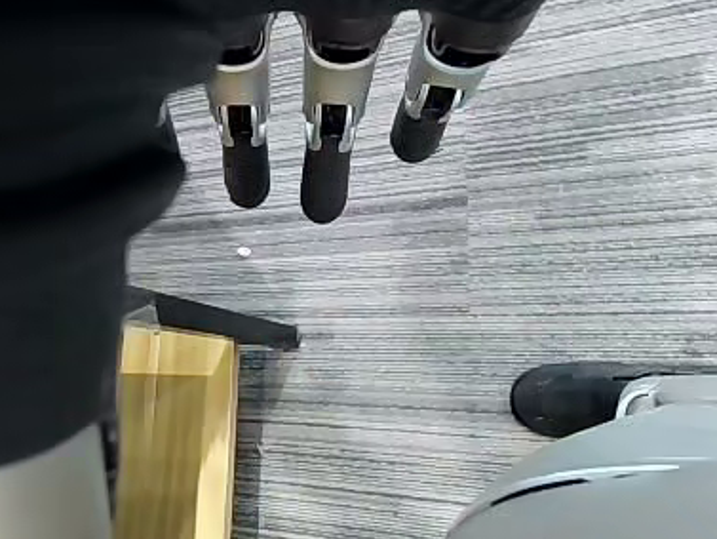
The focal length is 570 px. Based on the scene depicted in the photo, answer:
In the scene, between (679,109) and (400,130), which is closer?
(400,130)

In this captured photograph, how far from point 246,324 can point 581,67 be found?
0.398 m

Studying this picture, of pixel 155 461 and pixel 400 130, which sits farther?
pixel 155 461

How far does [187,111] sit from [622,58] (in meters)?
0.487

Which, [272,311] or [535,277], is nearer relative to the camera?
[535,277]

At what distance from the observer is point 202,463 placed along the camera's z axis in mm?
522

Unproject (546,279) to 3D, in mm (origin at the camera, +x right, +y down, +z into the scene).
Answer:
(168, 7, 551)

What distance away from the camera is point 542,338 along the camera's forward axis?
0.545m

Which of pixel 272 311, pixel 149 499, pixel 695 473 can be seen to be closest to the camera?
pixel 695 473

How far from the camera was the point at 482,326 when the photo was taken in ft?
1.844

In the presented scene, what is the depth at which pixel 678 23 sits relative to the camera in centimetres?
54.5

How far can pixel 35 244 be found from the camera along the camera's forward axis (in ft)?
0.150

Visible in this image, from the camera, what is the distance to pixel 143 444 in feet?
1.760

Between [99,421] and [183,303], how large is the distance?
390 millimetres

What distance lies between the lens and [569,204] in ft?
1.815

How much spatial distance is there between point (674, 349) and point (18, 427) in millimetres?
546

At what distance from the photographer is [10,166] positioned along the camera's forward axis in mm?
42

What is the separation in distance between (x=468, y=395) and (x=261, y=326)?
0.666 ft

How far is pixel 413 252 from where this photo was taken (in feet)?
1.942

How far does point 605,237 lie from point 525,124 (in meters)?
0.129

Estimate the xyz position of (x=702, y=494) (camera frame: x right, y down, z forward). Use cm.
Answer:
(8.4, 5.5, 15.8)

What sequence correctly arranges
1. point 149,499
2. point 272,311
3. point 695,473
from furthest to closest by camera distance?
point 272,311
point 149,499
point 695,473

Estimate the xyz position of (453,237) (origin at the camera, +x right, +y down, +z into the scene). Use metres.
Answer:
(0.091, -0.033, 0.581)
